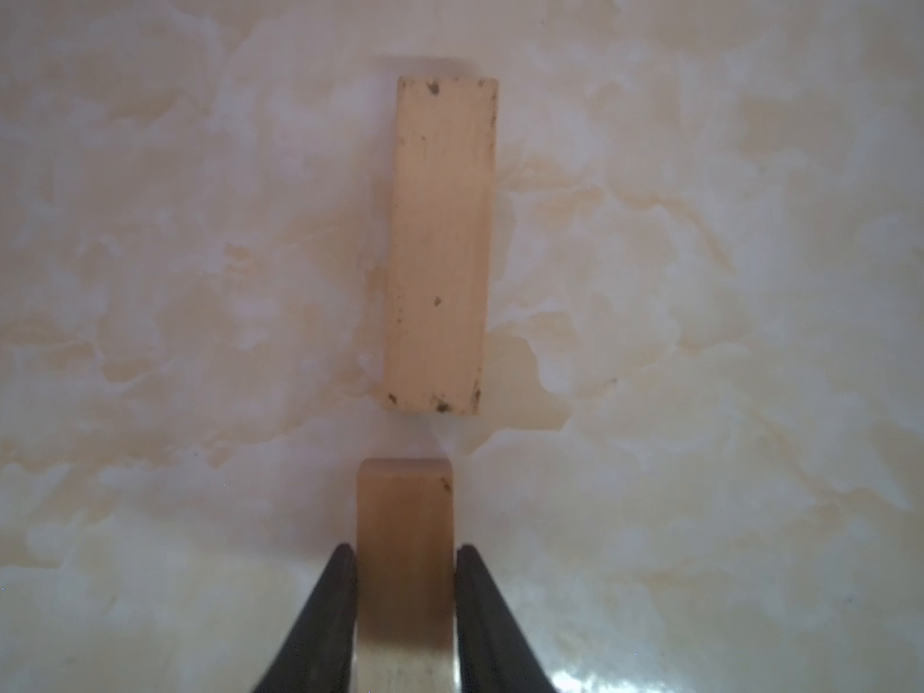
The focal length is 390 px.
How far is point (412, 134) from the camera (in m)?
0.092
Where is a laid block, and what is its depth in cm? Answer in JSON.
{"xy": [438, 239], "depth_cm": 9.3}
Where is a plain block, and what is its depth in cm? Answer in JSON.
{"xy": [403, 509], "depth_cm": 8.6}
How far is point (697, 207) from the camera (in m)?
0.104
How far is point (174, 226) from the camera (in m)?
0.110
